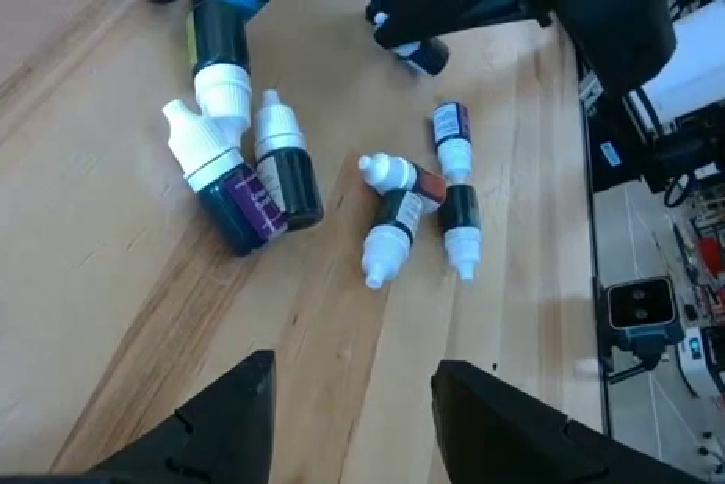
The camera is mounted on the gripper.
Prompt: Which has fewer pixel columns between it and the image's right edge: the small dark food coloring bottle seen at (400, 210) or the white cap seen at (223, 91)?
Response: the small dark food coloring bottle

Prompt: If I flick the white cap seen at (223, 91) sideways toward whichever left-or-right border of the image is closest, does it go left or right?
Response: left

Prompt: With scissors working up from the picture's bottom, which of the white cap seen at (223, 91) or the small dark food coloring bottle seen at (400, 210) do they reach first?
Response: the small dark food coloring bottle

